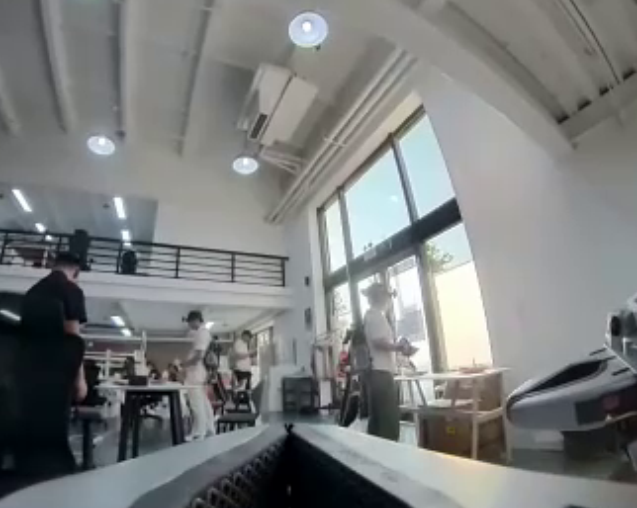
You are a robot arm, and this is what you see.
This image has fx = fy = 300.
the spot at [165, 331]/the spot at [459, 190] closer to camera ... the spot at [459, 190]
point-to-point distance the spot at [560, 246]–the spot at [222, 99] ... 6.1 m
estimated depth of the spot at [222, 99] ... 5.7 m
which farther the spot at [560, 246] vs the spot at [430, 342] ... the spot at [430, 342]
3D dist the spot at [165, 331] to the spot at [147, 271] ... 1.6 m
